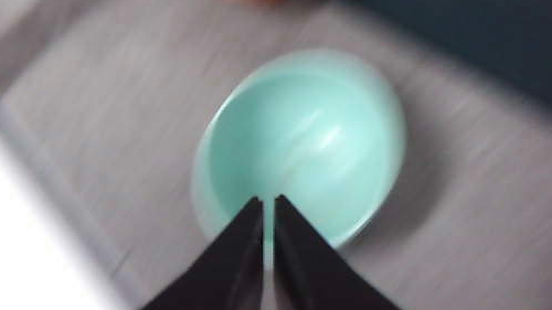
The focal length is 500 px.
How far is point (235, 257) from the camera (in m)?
0.090
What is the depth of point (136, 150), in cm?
39.5
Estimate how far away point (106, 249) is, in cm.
36.2
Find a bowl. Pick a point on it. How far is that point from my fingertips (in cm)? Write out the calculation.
Where the fingertips would meet: pixel (269, 212), depth ≈ 12.3 cm
Bowl: pixel (309, 130), depth ≈ 34.8 cm
Ahead = object depth − fingertip depth = 34.8 − 12.3 = 22.5 cm
Right of the fingertips ≈ 3.0 cm
Down from the fingertips ≈ -0.3 cm
Distance = √(ahead² + right² + down²) = √(22.5² + 3.0² + (-0.3)²) = 22.7 cm
